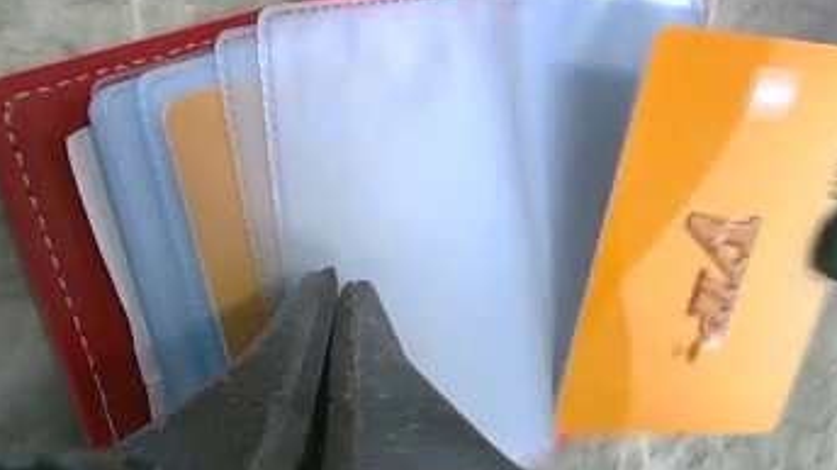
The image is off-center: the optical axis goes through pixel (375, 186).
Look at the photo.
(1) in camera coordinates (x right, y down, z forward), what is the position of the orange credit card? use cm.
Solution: (6.7, 0.9, 18.2)
